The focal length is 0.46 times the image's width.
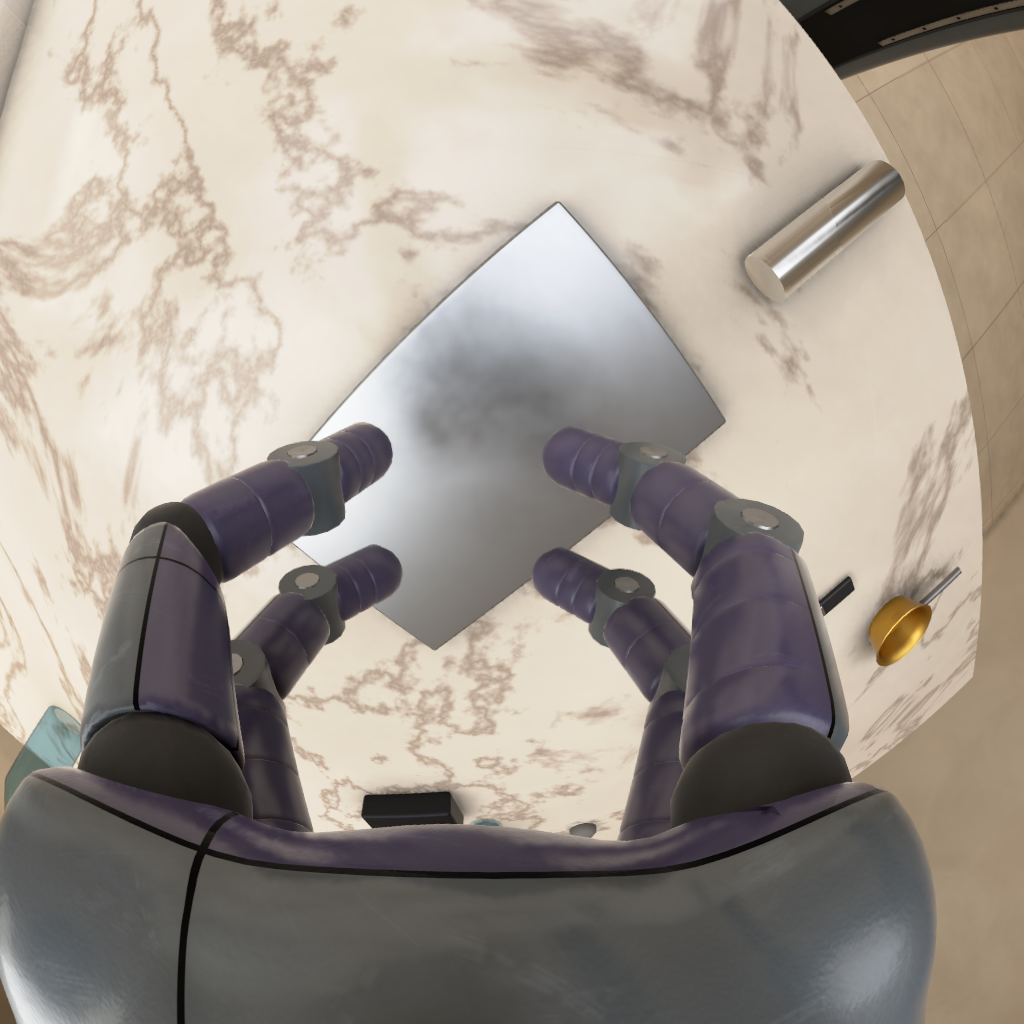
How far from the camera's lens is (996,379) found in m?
1.12

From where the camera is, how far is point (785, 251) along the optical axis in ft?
0.56

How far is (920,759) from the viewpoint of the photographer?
1.21 meters

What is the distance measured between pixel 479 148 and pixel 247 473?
17.8 centimetres

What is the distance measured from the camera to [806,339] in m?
0.22

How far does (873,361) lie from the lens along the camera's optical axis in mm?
222

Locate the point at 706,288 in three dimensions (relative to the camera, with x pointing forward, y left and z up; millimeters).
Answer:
(203, -98, 113)

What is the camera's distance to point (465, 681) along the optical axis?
0.31 meters

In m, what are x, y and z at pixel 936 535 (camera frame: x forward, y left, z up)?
(0.294, -0.380, -0.021)

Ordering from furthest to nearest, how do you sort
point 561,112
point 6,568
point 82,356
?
point 6,568
point 82,356
point 561,112

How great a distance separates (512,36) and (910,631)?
1.798ft

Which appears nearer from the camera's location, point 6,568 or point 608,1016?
point 608,1016

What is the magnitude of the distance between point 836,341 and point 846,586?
193 millimetres

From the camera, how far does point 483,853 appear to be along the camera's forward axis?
0.03 meters

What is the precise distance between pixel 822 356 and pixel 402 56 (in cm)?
27.5

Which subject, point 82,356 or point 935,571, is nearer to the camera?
point 82,356

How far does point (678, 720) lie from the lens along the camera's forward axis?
0.10m

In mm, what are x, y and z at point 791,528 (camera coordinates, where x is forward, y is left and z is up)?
(85, -58, -3)

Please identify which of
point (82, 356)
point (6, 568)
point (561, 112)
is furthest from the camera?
point (6, 568)

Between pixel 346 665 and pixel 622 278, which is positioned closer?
pixel 622 278

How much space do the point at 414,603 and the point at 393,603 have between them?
0.041 ft

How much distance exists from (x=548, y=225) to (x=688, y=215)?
74 mm

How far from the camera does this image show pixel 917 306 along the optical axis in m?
0.20
